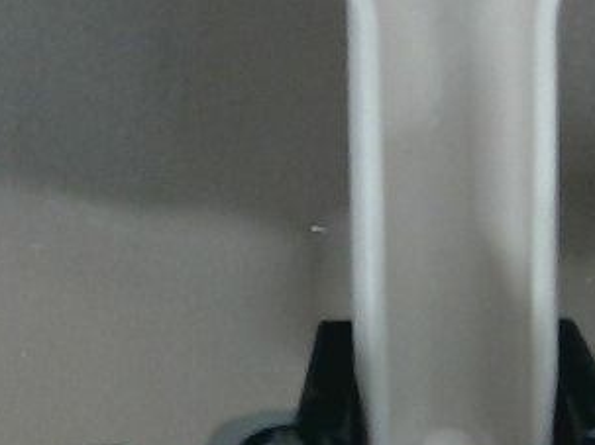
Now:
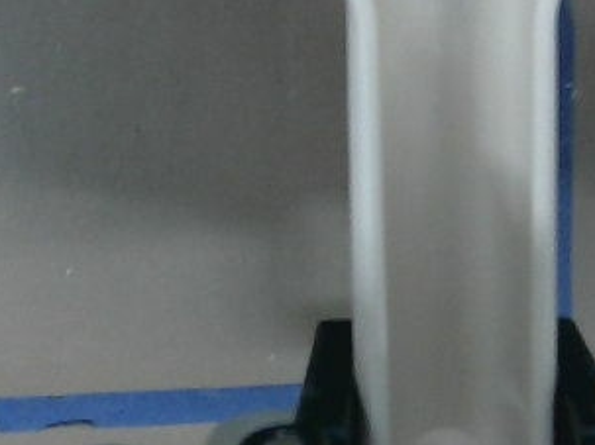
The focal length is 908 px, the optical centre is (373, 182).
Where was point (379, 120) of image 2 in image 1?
moved
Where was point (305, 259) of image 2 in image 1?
out of view
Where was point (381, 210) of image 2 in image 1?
moved
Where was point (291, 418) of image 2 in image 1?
on the gripper
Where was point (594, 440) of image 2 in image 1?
on the gripper
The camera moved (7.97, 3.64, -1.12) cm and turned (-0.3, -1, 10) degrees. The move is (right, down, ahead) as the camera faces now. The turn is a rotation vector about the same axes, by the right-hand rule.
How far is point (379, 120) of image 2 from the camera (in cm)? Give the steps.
In image 1: it moved, so can't triangulate
Estimated depth ≈ 14.2 cm
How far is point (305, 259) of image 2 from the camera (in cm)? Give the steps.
In image 1: out of view, so can't triangulate
Estimated depth ≈ 23.1 cm
